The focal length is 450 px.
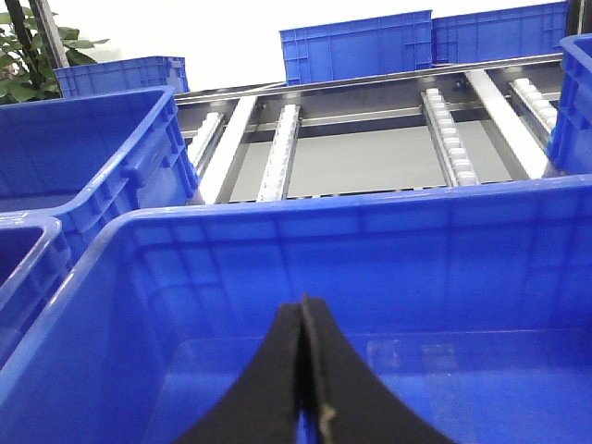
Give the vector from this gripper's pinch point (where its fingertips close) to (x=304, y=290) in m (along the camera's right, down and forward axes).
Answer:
(0.008, 0.042, 0.307)

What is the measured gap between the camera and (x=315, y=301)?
0.113 meters

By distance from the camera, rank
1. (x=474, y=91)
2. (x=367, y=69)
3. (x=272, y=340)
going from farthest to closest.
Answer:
1. (x=367, y=69)
2. (x=474, y=91)
3. (x=272, y=340)

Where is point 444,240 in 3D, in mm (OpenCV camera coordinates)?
(124, 24, 375)

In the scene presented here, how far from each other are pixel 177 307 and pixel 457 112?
0.771m

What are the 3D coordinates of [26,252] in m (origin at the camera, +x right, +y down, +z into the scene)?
(-0.249, 0.039, 0.429)

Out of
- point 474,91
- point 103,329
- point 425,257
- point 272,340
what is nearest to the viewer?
point 272,340

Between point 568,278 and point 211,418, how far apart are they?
405mm

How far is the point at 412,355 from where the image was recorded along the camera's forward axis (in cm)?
42.8

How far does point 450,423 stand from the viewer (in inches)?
14.74

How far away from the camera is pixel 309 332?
95 millimetres

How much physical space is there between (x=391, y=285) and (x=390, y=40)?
3.599 feet

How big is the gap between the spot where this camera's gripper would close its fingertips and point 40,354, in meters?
0.242

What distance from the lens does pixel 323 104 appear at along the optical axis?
1028mm

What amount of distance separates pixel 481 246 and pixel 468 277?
1.37 inches

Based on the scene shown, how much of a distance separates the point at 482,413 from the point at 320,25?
119.4 centimetres

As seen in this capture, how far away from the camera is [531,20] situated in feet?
5.137

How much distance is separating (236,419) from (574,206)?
360mm

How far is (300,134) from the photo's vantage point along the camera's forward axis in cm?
103.3

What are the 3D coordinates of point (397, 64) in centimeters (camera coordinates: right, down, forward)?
(30.8, -43.5, 135.4)

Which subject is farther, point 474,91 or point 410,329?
point 474,91

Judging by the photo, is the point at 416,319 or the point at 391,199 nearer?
the point at 391,199

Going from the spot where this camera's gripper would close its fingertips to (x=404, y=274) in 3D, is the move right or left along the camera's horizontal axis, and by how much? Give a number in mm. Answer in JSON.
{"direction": "right", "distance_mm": 95}

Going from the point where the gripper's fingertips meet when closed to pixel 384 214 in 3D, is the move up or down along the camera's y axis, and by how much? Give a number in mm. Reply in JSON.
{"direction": "up", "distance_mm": 30}

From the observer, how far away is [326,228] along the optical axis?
377 millimetres

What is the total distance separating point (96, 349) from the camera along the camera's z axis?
34.3 centimetres

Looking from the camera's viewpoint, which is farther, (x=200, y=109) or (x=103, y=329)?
(x=200, y=109)
